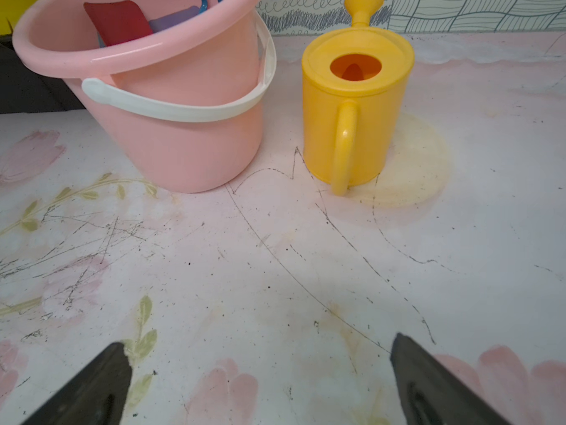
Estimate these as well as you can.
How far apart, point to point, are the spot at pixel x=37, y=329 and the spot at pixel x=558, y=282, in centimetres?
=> They're about 47.0 centimetres apart.
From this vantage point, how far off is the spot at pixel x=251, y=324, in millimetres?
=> Approximately 251 millimetres.
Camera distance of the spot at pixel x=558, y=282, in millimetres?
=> 257 millimetres, roughly.
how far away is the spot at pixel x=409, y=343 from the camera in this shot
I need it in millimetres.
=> Estimated at 94 millimetres.
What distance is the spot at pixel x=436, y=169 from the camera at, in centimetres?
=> Roughly 32.6 centimetres from the viewpoint.
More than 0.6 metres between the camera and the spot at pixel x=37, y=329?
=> no
